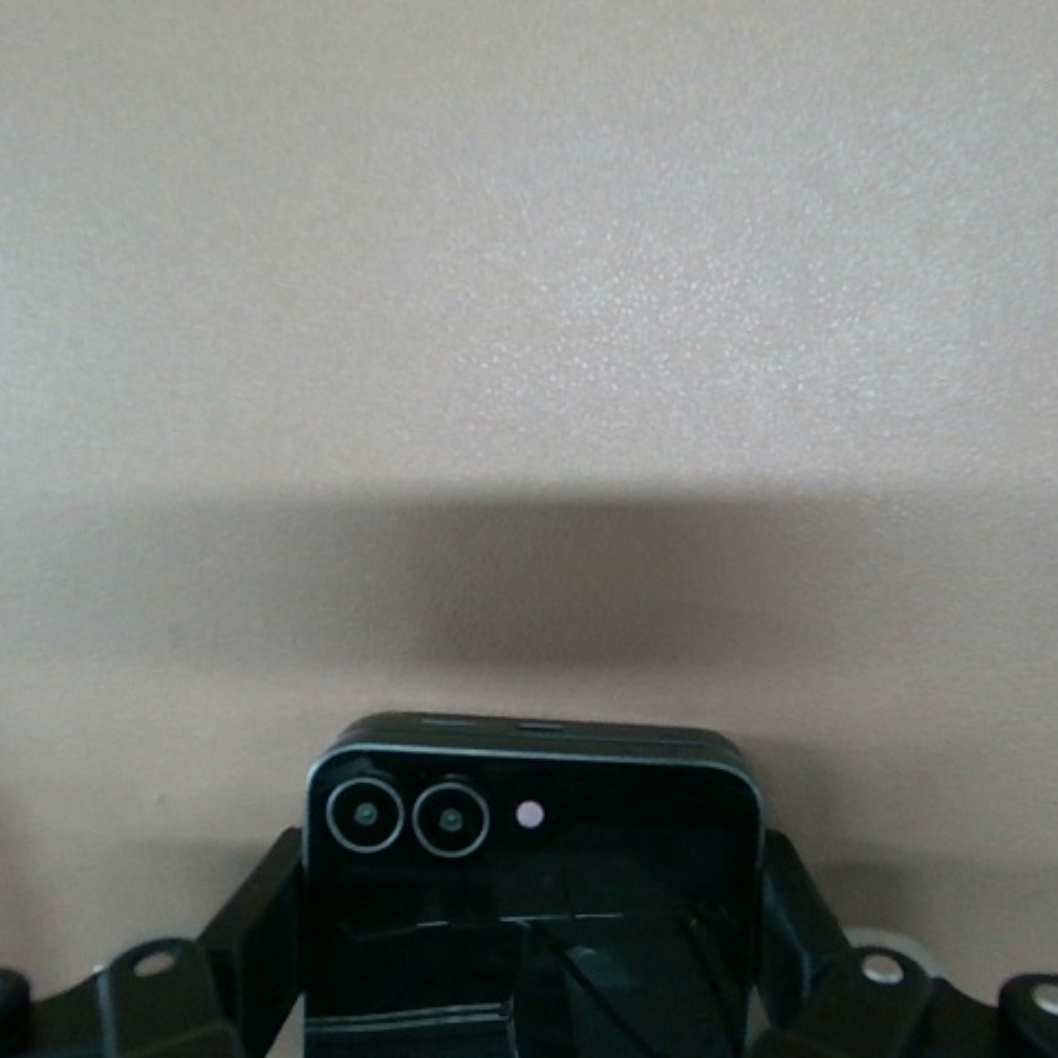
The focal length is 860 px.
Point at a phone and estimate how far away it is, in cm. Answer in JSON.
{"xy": [532, 887], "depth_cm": 13.3}
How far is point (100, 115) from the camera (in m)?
0.141
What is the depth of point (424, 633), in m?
0.146
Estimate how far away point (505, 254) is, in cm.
13.8
